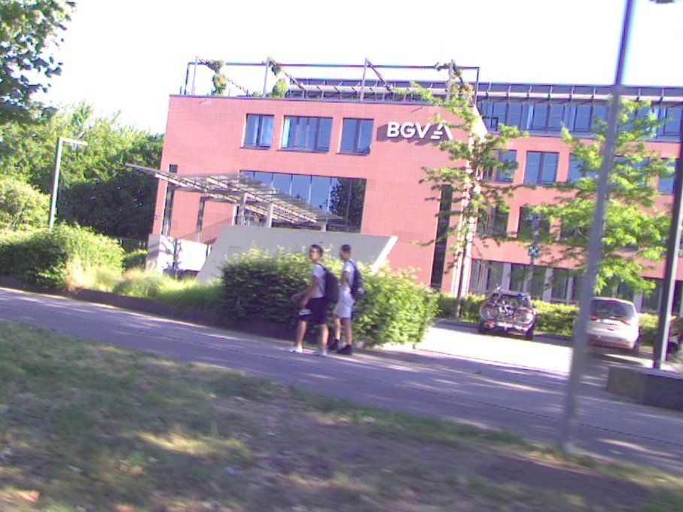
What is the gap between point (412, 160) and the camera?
47663 millimetres

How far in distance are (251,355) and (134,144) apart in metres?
58.2

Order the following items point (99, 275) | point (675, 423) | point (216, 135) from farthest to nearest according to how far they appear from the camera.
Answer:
point (216, 135) → point (99, 275) → point (675, 423)

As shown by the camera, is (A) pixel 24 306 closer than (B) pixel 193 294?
Yes

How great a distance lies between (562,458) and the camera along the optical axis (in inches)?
246

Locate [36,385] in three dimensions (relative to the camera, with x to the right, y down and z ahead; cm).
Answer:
(-303, 123, 714)

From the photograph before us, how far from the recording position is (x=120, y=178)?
220 feet

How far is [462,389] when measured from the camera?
1035 centimetres

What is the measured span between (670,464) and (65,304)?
13750 mm

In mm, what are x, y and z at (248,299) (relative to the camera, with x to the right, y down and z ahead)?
(-1940, 861, 15243)

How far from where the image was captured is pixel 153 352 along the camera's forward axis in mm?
10047

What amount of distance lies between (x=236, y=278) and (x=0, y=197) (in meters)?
30.6

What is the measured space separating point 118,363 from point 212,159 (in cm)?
4442

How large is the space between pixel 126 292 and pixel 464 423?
12121 mm

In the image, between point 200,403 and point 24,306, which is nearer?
point 200,403

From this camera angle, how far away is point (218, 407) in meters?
6.96

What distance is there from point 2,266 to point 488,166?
2006 cm

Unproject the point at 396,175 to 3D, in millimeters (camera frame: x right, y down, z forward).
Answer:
(3407, -4849, 47859)

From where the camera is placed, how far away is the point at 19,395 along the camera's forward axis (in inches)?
265

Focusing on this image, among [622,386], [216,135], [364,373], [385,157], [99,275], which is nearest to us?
[364,373]

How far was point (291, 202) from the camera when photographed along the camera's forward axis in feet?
137

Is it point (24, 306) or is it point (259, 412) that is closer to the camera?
point (259, 412)

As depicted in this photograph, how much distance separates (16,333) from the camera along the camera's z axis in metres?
9.95
